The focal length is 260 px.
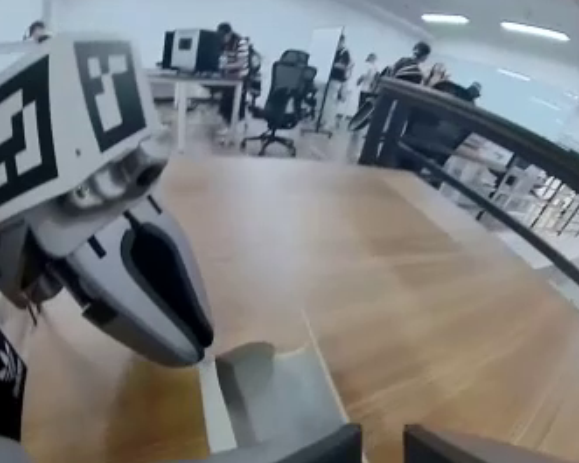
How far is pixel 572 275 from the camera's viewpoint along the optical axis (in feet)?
1.303

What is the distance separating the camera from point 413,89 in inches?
36.27

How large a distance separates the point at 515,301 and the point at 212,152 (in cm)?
325.1

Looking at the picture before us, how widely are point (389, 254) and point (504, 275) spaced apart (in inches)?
9.36

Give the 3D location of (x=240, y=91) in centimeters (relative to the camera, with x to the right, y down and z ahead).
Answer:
(-63.6, -164.7, 321.7)

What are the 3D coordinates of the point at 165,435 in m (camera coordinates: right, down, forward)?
(-0.098, 0.132, 0.153)

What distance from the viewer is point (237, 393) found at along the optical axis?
0.184 meters

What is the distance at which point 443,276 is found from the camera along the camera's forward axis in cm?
33.9

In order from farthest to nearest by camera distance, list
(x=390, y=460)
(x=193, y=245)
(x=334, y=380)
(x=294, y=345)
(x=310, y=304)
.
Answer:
(x=193, y=245)
(x=310, y=304)
(x=294, y=345)
(x=334, y=380)
(x=390, y=460)

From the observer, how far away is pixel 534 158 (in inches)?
19.56

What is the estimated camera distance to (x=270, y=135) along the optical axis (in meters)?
3.281

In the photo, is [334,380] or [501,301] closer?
[334,380]

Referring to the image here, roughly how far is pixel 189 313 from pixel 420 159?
0.975 meters

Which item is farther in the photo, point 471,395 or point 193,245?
point 193,245

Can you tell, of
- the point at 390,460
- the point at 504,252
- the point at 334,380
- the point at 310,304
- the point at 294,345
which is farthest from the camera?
the point at 504,252

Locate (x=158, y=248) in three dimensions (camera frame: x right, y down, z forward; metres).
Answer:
(-0.094, 0.009, 0.194)

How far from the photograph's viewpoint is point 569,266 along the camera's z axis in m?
0.408

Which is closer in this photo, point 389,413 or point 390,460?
point 390,460

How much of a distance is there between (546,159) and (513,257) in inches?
11.57

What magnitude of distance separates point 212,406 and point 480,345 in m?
0.286

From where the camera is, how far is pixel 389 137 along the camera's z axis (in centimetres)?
112.8

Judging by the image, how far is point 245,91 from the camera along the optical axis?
334.5cm

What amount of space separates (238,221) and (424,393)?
13.08 inches
